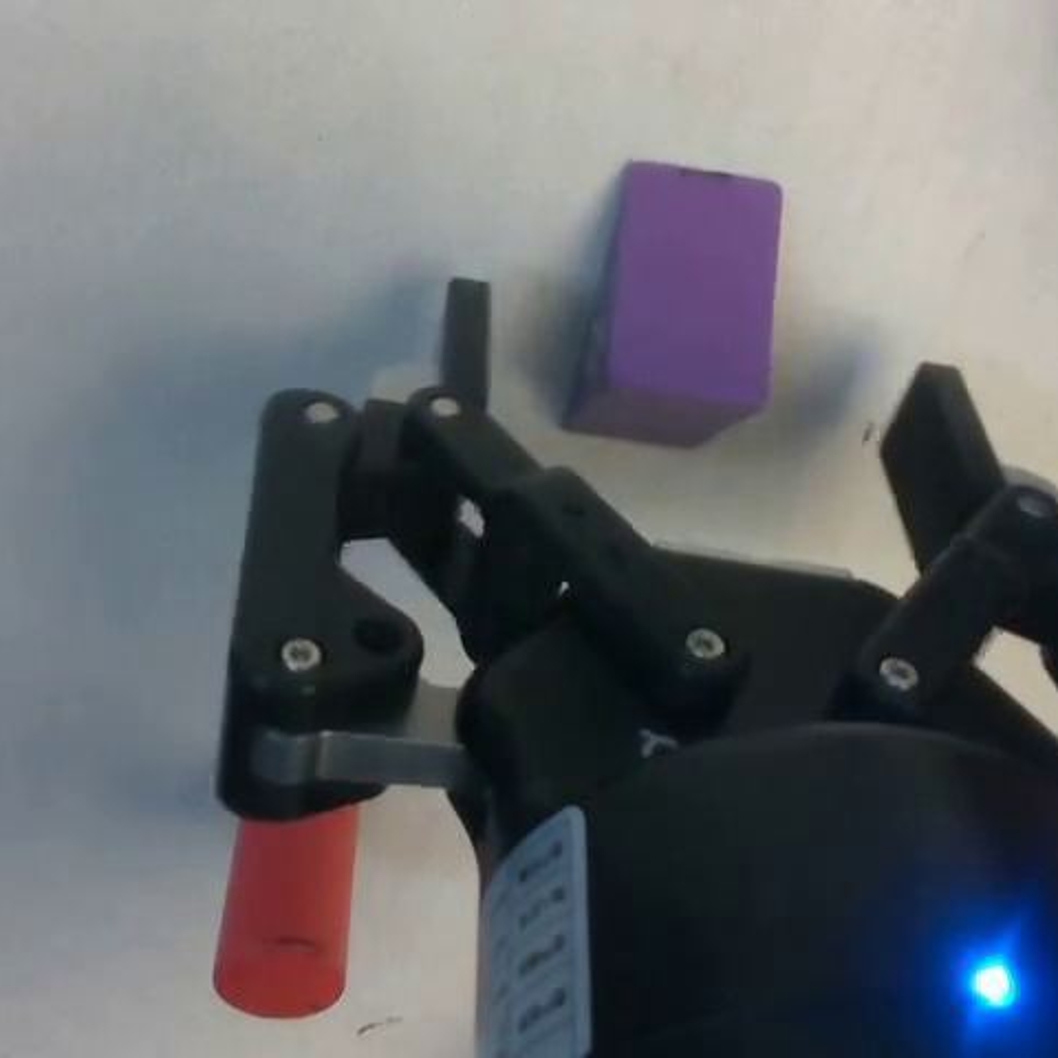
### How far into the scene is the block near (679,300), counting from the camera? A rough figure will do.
Approximately 23 centimetres.

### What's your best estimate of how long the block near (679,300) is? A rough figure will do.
Approximately 5 centimetres.

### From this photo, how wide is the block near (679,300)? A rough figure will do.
Approximately 3 centimetres.

